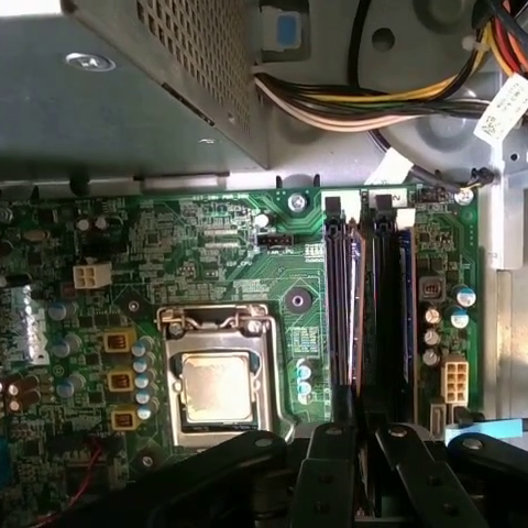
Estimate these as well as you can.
Operator: The white printed label at column 519, row 92 is the goal: which vertical direction on screen gets the motherboard at column 147, row 329 there?
Robot: Up
Operator: The motherboard at column 147, row 329 is where the white printed label at column 519, row 92 has to end up. Which way does it move, left or right?
Robot: Left
